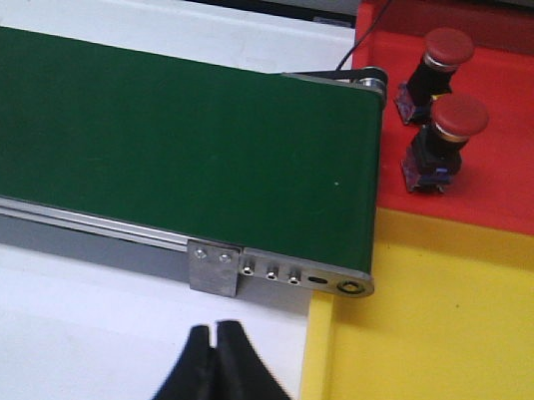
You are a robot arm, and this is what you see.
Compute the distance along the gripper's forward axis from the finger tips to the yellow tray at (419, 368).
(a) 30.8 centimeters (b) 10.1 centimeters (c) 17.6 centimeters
c
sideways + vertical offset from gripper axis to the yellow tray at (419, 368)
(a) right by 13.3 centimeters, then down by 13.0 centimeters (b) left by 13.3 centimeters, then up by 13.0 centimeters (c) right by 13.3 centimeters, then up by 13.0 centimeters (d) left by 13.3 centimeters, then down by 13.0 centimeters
a
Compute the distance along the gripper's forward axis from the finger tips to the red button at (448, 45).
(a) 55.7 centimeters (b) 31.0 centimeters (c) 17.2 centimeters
b
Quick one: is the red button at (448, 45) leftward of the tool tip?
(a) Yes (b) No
b
